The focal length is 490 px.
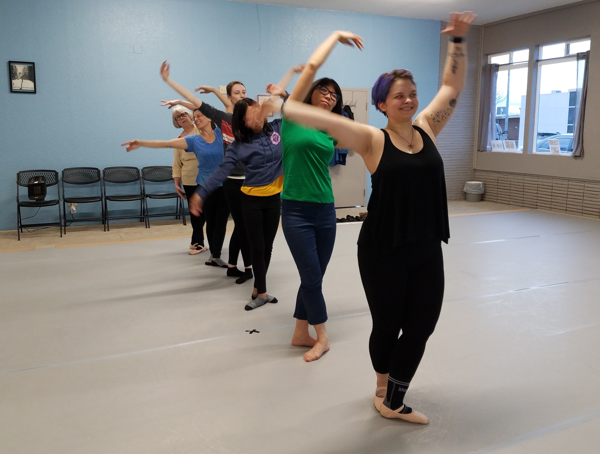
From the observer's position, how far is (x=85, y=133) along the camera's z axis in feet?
22.4

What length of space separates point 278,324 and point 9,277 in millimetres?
2631

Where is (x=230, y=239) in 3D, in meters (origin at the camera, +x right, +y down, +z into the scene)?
(-0.59, 0.11, 4.18)

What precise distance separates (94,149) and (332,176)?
12.0 feet

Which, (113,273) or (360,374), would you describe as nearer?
(360,374)

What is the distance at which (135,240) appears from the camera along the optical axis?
5805 millimetres

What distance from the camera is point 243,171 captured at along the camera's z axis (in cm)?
384

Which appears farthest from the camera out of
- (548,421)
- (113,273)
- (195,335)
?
(113,273)

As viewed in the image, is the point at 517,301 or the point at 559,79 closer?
the point at 517,301

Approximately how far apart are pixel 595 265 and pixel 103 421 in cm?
426

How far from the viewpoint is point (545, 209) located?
318 inches

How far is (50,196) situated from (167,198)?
1552 mm

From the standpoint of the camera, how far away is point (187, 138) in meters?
4.15

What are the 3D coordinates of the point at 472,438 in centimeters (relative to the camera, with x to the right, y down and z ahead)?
(70, 85, 197)

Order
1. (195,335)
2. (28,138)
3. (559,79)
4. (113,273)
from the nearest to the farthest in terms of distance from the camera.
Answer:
(195,335) < (113,273) < (28,138) < (559,79)

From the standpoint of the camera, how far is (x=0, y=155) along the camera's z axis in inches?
254

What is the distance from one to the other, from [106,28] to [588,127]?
23.3ft

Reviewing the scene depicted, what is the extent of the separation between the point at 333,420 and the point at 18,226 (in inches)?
213

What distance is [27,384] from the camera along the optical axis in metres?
2.46

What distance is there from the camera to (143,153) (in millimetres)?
7227

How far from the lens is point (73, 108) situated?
6703 mm

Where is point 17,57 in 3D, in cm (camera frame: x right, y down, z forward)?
(-366, -220, 636)

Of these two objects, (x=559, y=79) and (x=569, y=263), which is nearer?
(x=569, y=263)
